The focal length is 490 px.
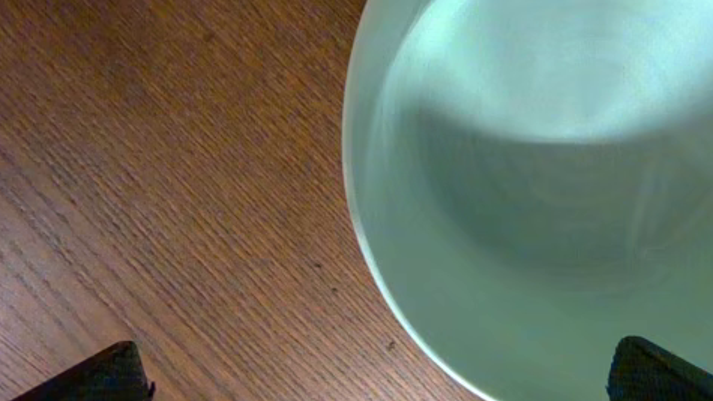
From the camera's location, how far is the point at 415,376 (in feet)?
0.485

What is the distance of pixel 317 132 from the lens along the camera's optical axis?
13.2cm

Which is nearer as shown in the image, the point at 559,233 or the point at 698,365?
the point at 698,365

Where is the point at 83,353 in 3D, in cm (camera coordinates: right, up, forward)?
(-8.3, -4.6, 15.3)

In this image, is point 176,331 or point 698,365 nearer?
point 698,365

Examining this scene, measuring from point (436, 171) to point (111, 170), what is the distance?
0.292 feet

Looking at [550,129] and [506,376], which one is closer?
[506,376]

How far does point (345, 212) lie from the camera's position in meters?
0.137

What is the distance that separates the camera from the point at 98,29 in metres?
0.129

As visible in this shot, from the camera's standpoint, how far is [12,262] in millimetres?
147

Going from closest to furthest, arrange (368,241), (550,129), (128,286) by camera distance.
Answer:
(368,241)
(550,129)
(128,286)

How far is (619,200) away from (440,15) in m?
0.069

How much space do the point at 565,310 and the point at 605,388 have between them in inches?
0.89

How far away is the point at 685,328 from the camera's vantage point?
11.3 cm

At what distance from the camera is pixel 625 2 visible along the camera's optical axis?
4.63 inches

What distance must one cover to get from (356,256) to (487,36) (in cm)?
6.9

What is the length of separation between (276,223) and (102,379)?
6.3 cm

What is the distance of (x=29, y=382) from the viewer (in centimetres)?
15.6

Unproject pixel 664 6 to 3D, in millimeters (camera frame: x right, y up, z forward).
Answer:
(77, 49, 117)

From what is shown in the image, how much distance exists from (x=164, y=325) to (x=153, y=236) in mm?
28

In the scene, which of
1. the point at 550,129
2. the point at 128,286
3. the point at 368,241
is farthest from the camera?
the point at 128,286

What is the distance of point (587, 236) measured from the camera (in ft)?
0.430

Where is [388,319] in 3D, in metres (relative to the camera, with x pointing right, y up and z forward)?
(0.009, -0.035, 0.144)
